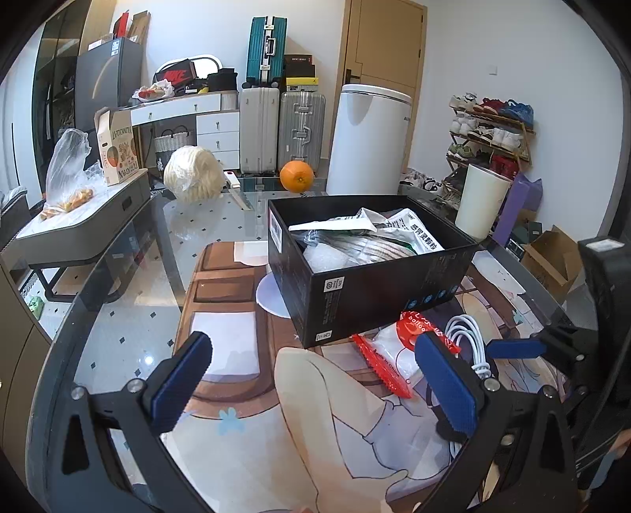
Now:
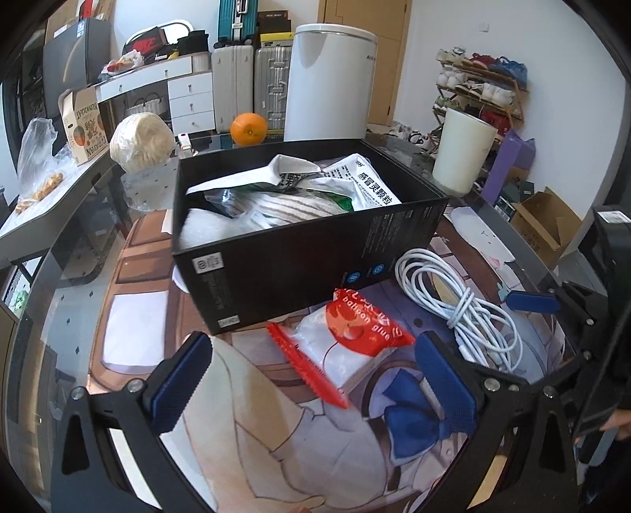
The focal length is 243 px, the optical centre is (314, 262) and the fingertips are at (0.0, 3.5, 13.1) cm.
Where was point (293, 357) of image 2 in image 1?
[379, 360]
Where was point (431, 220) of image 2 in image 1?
[465, 261]
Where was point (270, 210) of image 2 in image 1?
[372, 250]
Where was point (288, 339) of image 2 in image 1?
[373, 347]
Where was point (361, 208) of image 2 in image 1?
[422, 252]
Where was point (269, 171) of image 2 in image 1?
[368, 221]
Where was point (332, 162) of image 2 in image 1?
[390, 214]
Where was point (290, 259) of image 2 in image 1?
[380, 286]
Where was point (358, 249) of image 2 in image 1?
[420, 282]
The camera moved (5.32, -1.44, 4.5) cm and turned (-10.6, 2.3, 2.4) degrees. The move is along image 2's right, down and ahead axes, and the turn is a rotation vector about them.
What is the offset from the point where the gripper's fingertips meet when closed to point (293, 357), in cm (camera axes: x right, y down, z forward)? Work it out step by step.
Match in image 1: (379, 360)
Lens distortion: too large to triangulate
Depth by eye: about 12.3 cm
Right of the camera: about -1.1 cm
Down from the camera: about 5.1 cm
Offset = (right, down, depth) - fingertips = (-1.1, 5.1, 12.3) - (0.0, 3.5, 13.1) = (-1.1, 1.6, -0.8) cm
Between the fingers? maybe
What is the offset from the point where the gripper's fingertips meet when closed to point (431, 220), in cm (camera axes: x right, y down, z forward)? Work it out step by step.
Match in image 1: (465, 261)
Lens distortion: too large to triangulate
Depth by eye: about 15.9 cm
Right of the camera: about 8.5 cm
Down from the camera: about -3.0 cm
Offset = (right, down, depth) - fingertips = (8.5, -3.0, 15.9) - (0.0, 3.5, 13.1) = (8.5, -6.5, 2.8) cm
Between the fingers? no
